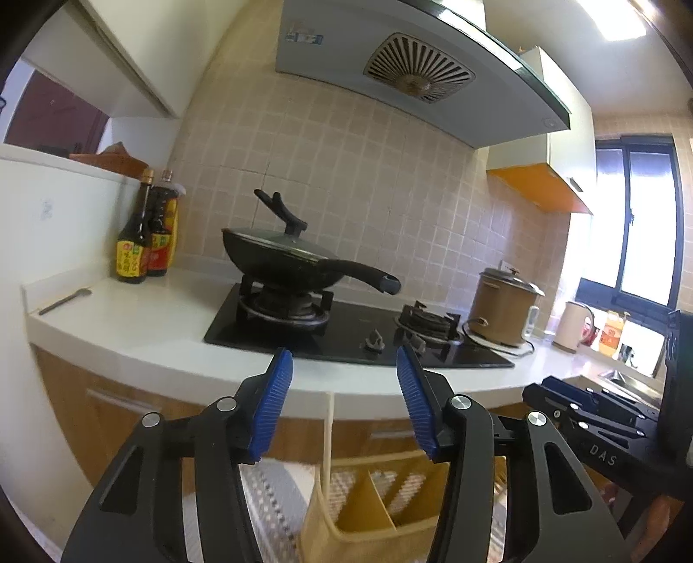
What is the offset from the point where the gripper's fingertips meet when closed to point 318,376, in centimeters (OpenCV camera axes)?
(-4.0, 9.4, 24.2)

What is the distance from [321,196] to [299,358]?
610mm

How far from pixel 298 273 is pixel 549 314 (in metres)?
1.294

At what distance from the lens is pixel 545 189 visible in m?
0.893

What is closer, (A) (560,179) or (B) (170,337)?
(B) (170,337)

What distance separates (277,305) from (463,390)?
418 mm

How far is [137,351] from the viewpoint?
272mm

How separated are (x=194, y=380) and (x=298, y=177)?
72.0 cm

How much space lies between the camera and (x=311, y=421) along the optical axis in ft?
1.155

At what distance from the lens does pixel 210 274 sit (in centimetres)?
79.0

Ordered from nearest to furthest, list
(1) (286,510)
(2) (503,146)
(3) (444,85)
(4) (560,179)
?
1. (1) (286,510)
2. (3) (444,85)
3. (4) (560,179)
4. (2) (503,146)

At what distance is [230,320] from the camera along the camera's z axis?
0.468 metres

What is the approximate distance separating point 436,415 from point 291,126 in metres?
0.931

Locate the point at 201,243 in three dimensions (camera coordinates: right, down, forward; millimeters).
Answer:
(-475, -145, 779)

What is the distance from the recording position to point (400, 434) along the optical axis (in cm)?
40.7

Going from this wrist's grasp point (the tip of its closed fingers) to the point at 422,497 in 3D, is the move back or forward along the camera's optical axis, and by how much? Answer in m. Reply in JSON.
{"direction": "forward", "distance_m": 0.088}

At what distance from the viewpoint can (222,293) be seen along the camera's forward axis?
24.65 inches

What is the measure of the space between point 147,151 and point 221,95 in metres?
0.316

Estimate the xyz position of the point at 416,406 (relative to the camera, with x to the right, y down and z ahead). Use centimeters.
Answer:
(2.6, 4.4, 8.8)

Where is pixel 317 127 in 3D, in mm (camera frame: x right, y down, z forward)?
(-97, -545, 793)

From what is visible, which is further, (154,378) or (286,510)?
(154,378)

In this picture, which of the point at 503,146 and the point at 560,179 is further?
the point at 503,146

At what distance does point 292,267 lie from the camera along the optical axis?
0.484 metres

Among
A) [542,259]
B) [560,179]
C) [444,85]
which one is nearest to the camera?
[444,85]

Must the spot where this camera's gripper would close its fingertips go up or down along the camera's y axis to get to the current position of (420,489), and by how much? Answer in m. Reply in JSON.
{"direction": "down", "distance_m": 0.180}

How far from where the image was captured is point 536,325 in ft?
3.759

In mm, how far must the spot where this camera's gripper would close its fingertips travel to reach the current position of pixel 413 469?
168
